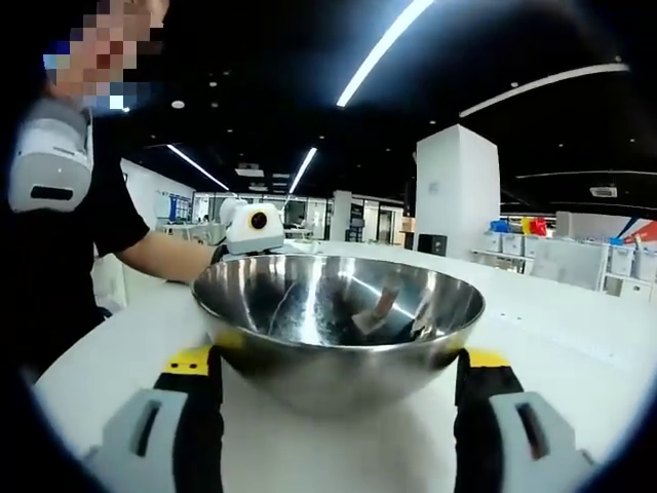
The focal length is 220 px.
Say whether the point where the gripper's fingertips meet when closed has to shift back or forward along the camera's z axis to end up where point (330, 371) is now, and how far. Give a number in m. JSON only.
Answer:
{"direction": "back", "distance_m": 0.066}

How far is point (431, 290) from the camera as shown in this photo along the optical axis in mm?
178

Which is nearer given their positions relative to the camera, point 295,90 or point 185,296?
point 185,296

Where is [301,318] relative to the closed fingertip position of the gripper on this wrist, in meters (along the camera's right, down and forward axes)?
(-0.045, 0.010, 0.062)

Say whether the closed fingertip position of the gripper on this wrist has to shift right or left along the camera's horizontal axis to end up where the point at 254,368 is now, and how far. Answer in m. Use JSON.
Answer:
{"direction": "left", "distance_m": 0.044}

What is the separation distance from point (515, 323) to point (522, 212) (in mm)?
6854

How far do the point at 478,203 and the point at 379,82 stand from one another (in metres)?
2.135

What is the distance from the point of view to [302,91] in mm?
2474

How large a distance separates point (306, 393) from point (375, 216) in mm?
6296

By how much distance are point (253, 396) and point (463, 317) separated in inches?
6.45

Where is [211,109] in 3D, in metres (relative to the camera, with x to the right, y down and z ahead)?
(-2.163, -2.387, 2.684)

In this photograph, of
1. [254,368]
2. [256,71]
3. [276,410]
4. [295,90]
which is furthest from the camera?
[295,90]

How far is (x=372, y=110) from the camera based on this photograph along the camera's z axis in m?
2.833

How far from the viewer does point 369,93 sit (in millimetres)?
2430

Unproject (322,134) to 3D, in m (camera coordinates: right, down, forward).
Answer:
(-0.290, -2.212, 3.781)

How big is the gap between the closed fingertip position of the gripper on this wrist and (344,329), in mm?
62

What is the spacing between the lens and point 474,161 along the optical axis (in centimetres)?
251.7

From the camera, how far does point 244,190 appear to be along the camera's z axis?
5972 millimetres

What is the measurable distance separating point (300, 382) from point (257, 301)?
127 millimetres

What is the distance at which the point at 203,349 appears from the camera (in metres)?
0.084

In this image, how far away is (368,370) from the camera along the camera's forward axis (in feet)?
0.202

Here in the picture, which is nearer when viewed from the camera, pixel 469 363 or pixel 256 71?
pixel 469 363

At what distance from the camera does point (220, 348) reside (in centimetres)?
8.3

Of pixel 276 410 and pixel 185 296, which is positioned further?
pixel 185 296

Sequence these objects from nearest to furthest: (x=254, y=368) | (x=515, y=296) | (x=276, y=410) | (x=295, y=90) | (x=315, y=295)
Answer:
1. (x=254, y=368)
2. (x=276, y=410)
3. (x=315, y=295)
4. (x=515, y=296)
5. (x=295, y=90)

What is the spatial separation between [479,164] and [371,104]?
1.856 metres

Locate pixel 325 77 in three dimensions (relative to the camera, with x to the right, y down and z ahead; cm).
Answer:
(-15.2, -218.3, 213.5)
